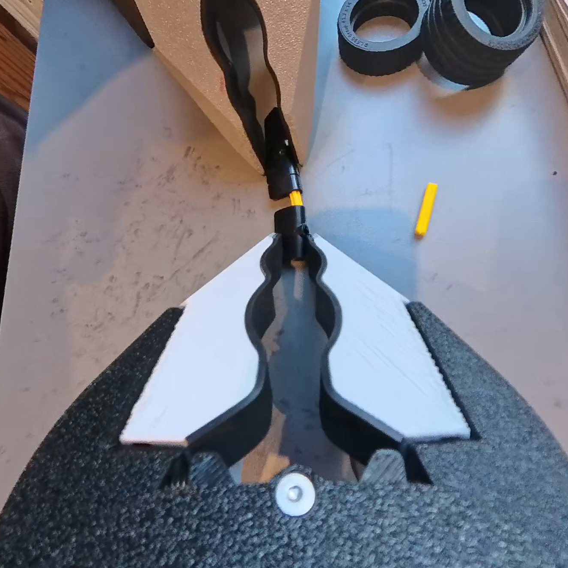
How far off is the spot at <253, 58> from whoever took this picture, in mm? The camera is 182 millimetres from the spot at <253, 58>.
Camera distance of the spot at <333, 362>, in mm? I'd say 79 millimetres.
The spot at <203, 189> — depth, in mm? Depth: 173 millimetres.
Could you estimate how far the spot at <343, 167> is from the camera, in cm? Estimated at 16 centimetres.
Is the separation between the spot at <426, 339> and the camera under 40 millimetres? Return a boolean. False
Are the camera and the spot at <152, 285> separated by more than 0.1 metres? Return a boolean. True
